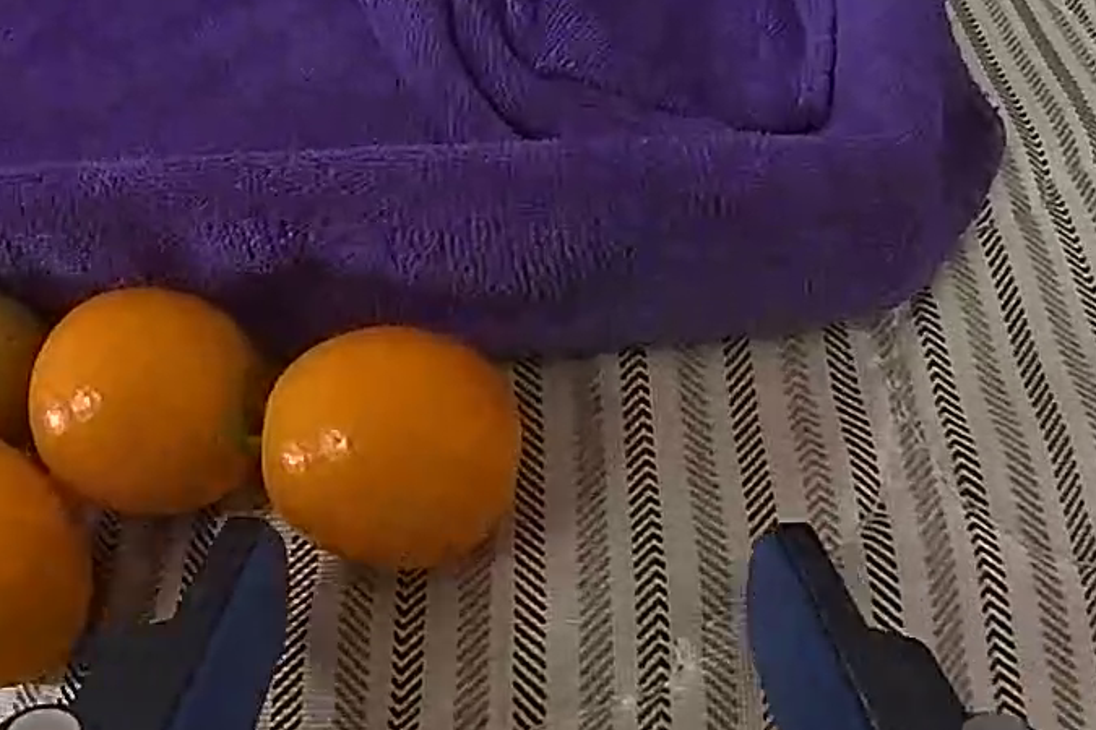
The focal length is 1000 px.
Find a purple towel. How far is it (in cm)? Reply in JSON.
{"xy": [507, 15], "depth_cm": 18.3}
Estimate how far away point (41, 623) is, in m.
0.113
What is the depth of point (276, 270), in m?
0.137
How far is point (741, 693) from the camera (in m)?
0.116
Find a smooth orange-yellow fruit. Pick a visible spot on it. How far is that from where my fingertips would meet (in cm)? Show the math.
Where the fingertips would meet: at (521, 563), depth ≈ 12.9 cm
Smooth orange-yellow fruit: at (390, 440), depth ≈ 11.8 cm
Forward = object depth - fingertip depth = 11.8 - 12.9 = -1.1 cm
Right of the fingertips ≈ -1.6 cm
Down from the fingertips ≈ -1.8 cm
Total distance = sqrt(forward^2 + right^2 + down^2) = sqrt((-1.1)^2 + (-1.6)^2 + (-1.8)^2) = 2.6 cm
